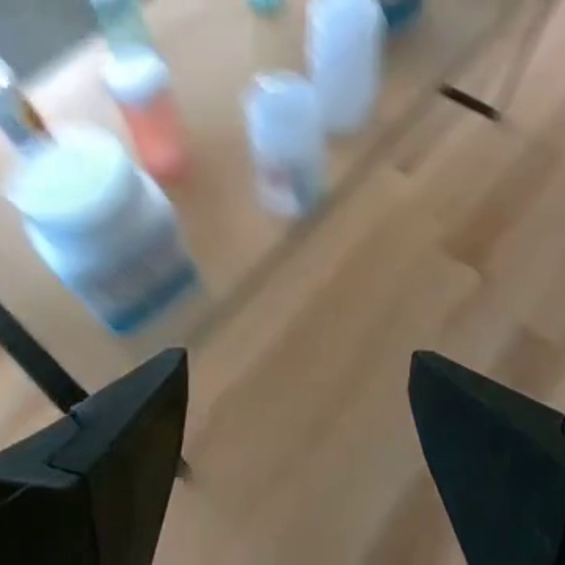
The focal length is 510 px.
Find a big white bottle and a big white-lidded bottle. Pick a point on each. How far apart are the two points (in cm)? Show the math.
Big white bottle: pixel (344, 30), depth ≈ 22.3 cm
Big white-lidded bottle: pixel (93, 204), depth ≈ 15.9 cm
Offset in the image plane ≈ 12.5 cm
Depth offset = 22.3 - 15.9 = 6.4 cm
Distance = sqrt(offset in the image plane^2 + depth offset^2) = sqrt(12.5^2 + 6.4^2) = 14.0 cm
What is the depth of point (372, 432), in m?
0.346
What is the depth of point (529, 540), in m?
0.068
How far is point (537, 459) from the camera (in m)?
0.066
